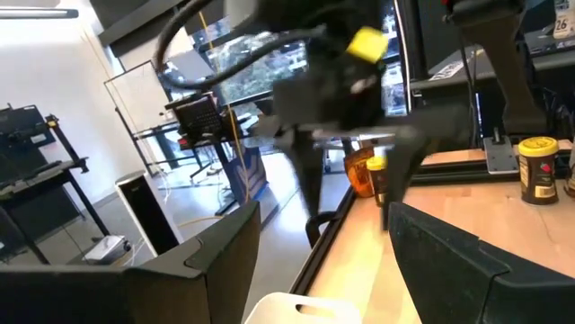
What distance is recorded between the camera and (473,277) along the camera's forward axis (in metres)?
0.06

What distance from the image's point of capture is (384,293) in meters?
0.43

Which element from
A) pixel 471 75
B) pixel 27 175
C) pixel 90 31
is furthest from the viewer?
pixel 90 31

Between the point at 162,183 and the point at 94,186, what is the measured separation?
883 mm

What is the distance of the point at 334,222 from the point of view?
610mm

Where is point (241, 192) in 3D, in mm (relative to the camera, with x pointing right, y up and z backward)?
(-501, -277, -2980)

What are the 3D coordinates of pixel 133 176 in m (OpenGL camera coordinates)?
(-0.787, -0.059, -1.452)

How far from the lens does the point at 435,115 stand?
19.9cm

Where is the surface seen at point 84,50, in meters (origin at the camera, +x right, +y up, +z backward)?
(-2.798, 1.553, -3.918)

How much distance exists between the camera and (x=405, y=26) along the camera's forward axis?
99.4cm

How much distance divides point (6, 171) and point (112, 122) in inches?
81.67

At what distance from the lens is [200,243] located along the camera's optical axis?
7.1 centimetres

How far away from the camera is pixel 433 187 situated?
64.3cm

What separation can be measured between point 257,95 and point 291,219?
1.82 meters

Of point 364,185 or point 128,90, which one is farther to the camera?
point 128,90

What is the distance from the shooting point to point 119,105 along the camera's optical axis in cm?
387.5

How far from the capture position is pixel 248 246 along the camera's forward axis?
88mm

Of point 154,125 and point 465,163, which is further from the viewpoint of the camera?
point 154,125

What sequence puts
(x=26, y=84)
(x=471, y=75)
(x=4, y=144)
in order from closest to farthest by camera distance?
(x=471, y=75), (x=4, y=144), (x=26, y=84)

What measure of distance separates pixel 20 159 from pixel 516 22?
3.06 metres

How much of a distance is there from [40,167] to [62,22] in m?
2.44

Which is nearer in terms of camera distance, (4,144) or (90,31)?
(4,144)

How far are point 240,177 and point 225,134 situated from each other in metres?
0.67
